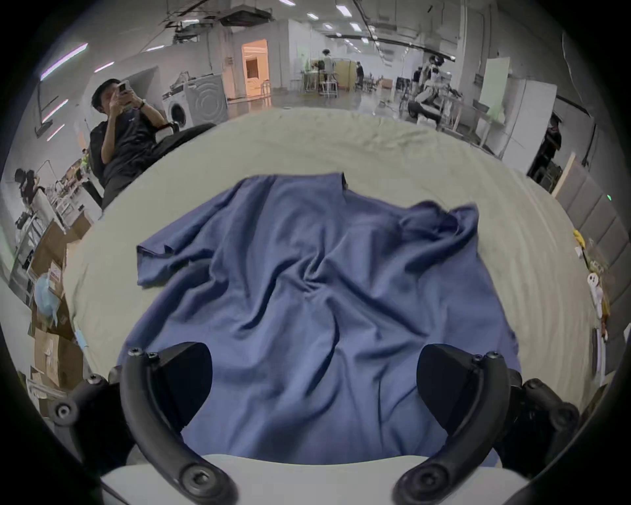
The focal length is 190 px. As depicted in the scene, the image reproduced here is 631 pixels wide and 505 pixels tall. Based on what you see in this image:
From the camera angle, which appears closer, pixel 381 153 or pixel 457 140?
pixel 381 153

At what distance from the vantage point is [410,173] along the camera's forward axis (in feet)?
1.09

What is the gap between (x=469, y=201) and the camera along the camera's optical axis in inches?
11.45

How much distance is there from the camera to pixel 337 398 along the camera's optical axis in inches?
4.57

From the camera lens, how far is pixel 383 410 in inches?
4.19

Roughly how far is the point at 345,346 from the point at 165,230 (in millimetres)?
290

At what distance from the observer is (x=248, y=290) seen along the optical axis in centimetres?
17.6

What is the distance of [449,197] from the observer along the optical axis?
0.29 metres

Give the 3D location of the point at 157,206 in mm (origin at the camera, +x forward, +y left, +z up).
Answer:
(289, 329, 98)

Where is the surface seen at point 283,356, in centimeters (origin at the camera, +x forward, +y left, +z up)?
(13.9, 2.7, -8.6)

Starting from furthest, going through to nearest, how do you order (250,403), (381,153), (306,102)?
(306,102) > (381,153) > (250,403)

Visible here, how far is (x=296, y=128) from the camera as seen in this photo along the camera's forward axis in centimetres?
50.6

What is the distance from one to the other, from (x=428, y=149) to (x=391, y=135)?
4.87 inches

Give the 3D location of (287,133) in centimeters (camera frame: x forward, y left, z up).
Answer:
(47.1, 8.4, 34.8)

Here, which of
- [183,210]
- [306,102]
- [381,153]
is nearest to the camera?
[183,210]

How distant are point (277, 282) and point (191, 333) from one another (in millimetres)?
102

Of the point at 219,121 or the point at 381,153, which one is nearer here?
the point at 381,153

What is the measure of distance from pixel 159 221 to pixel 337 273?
1.058 feet

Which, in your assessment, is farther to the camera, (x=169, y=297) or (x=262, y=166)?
(x=262, y=166)

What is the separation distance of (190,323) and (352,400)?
0.545 feet

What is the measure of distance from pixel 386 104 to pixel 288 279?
527.4 cm

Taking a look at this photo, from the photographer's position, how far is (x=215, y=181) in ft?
1.05

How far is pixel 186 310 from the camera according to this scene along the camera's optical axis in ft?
0.52
